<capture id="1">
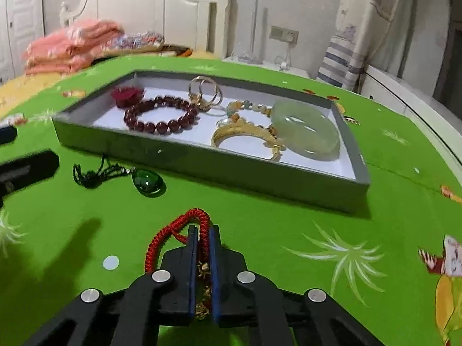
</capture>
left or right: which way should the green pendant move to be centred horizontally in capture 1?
right
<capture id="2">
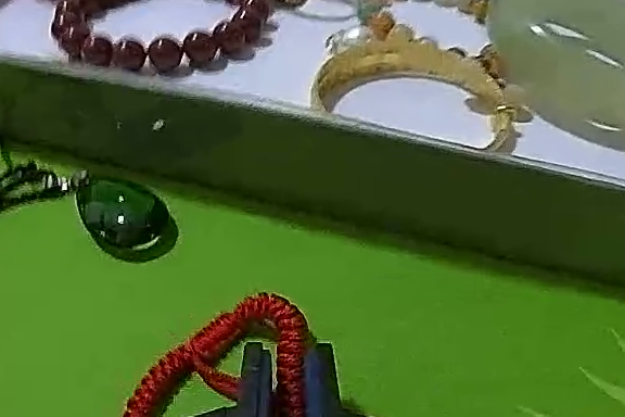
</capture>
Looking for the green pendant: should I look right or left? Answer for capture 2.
left
